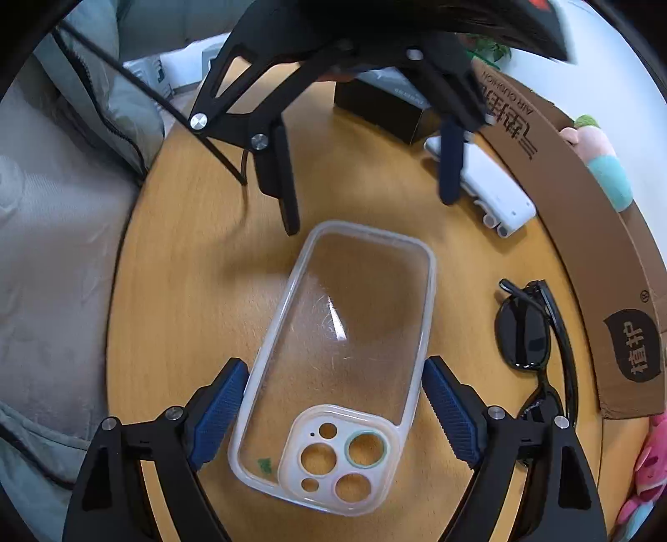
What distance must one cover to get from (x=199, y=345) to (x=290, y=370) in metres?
0.054

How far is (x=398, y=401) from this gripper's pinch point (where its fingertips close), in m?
0.042

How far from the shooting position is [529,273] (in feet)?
0.566

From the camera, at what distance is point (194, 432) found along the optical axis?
63 mm

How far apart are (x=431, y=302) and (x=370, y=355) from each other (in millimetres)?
48

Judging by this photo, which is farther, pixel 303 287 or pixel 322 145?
pixel 322 145

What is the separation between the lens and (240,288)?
14.6 cm

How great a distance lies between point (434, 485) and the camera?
0.108 m

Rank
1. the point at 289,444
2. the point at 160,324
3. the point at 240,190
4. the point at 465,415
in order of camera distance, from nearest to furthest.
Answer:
1. the point at 465,415
2. the point at 289,444
3. the point at 160,324
4. the point at 240,190

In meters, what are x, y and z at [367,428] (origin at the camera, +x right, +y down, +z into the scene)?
(0.017, 0.068, 0.112)

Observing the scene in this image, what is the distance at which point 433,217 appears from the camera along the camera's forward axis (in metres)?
0.180

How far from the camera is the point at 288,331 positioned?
0.459ft

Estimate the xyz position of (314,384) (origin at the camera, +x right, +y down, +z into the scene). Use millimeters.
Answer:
(-10, 50, 129)

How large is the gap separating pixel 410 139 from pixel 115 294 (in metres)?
0.289

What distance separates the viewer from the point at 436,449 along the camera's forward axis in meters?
0.117

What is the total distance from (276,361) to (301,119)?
0.234 m

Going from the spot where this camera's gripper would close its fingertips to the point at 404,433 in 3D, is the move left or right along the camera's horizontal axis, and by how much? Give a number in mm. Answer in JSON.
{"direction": "right", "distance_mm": 35}

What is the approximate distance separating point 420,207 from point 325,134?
11.6 cm

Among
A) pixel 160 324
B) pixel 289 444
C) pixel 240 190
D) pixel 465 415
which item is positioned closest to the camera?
pixel 465 415

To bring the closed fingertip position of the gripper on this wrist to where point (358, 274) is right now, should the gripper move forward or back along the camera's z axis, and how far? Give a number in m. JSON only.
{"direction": "forward", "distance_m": 0.027}

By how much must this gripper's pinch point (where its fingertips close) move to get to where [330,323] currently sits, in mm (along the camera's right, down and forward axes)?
(-3, -18, 14)

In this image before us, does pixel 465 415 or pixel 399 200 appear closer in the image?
pixel 465 415

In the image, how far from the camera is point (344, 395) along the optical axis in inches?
5.04

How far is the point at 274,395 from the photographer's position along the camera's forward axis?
4.94 inches

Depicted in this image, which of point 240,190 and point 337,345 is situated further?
point 240,190

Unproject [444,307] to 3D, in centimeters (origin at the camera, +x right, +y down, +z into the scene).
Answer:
(6.9, 1.1, 15.0)

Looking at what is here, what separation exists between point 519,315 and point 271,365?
0.553ft
